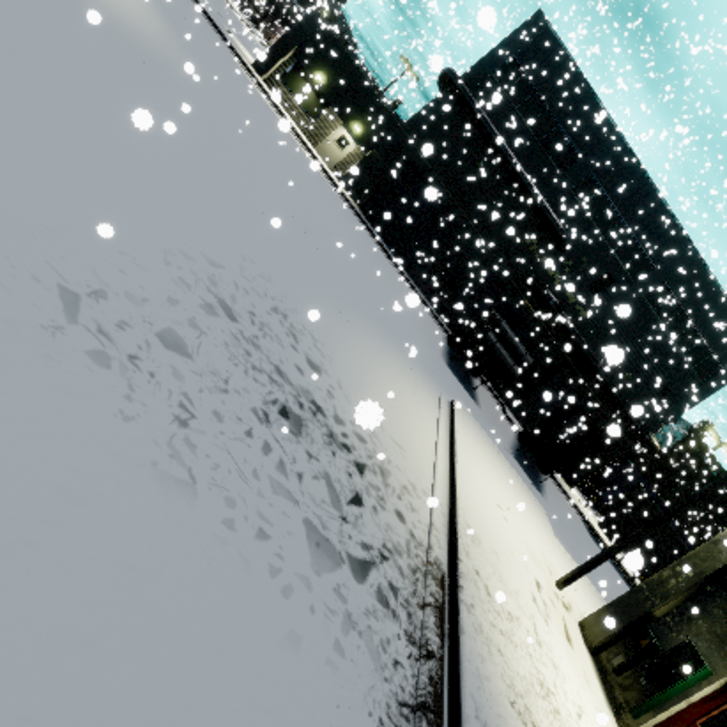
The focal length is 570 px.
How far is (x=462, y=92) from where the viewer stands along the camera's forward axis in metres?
32.6

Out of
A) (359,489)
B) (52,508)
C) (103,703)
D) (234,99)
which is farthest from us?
(234,99)

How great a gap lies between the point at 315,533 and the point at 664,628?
8.49 m

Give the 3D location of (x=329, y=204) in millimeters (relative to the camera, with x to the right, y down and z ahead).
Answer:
(-1364, -7069, 26113)

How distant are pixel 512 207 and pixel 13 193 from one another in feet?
106

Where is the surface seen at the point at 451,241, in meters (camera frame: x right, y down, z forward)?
(5.62, -7.53, 35.17)

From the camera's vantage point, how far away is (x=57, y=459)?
3.74m

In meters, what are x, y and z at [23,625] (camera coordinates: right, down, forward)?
(-1.62, 1.27, 2.88)

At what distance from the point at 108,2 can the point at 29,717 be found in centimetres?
1569

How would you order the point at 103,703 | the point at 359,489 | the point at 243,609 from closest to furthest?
1. the point at 103,703
2. the point at 243,609
3. the point at 359,489

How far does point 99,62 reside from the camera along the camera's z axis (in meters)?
10.4

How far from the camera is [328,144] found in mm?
35451

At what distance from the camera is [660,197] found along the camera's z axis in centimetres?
2993

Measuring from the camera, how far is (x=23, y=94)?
701 centimetres

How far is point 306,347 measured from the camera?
375 inches

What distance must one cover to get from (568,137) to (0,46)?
32.1 m

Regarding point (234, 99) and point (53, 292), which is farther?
point (234, 99)

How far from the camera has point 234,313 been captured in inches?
309

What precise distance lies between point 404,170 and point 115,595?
113 ft

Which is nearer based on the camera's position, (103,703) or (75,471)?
(103,703)

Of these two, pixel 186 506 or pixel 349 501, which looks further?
pixel 349 501

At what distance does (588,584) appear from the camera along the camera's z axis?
1647cm

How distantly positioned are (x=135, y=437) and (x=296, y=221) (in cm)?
1254
